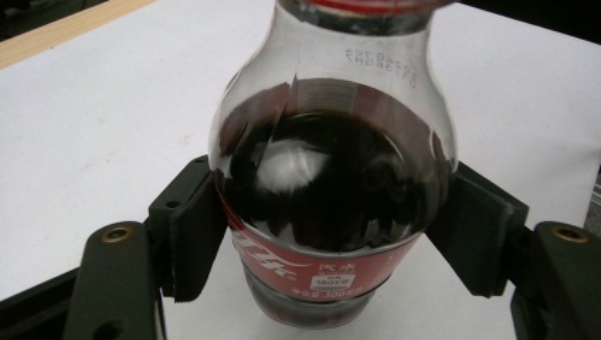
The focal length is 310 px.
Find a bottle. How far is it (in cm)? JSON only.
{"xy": [332, 159], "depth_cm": 6.5}
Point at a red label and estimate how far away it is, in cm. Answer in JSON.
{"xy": [312, 278], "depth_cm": 7.9}
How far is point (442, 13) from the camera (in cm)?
37.5
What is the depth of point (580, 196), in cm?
22.5
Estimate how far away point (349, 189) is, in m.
0.066
